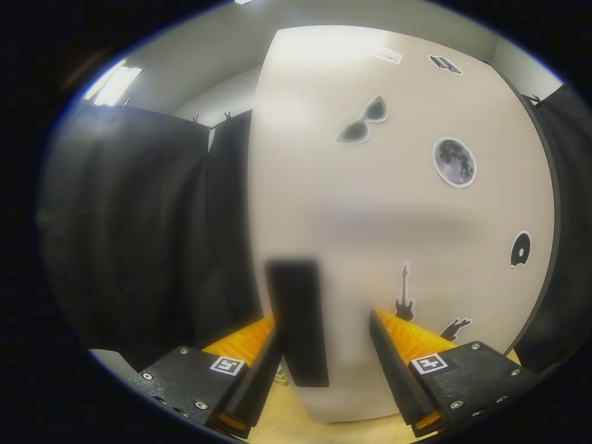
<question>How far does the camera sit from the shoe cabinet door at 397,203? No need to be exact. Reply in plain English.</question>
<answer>5 inches.</answer>
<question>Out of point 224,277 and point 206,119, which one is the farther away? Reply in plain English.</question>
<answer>Point 206,119, I'd say.</answer>
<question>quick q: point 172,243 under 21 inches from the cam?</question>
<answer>no</answer>
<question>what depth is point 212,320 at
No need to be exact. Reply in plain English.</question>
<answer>Maybe 33 inches.</answer>
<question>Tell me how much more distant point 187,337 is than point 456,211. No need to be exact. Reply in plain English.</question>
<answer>by 25 inches</answer>
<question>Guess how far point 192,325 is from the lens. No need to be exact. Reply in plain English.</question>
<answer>Approximately 32 inches.</answer>
